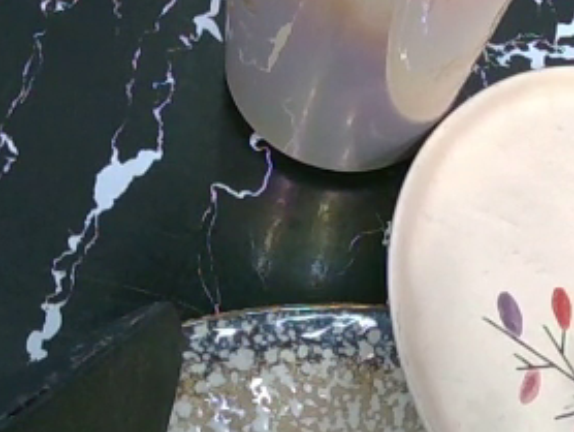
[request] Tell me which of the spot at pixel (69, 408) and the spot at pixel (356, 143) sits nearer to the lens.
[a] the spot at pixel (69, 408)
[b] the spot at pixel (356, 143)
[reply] [a]
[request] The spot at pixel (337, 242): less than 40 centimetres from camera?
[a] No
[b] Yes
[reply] [b]
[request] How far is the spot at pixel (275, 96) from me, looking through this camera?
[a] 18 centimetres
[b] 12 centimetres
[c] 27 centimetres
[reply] [c]
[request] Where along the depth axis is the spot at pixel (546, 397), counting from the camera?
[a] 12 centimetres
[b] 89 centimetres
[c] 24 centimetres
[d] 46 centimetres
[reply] [c]
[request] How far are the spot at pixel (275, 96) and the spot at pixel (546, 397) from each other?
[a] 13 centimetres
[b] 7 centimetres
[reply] [a]
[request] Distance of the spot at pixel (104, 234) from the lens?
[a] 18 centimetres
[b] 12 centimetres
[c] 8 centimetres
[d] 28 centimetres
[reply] [d]
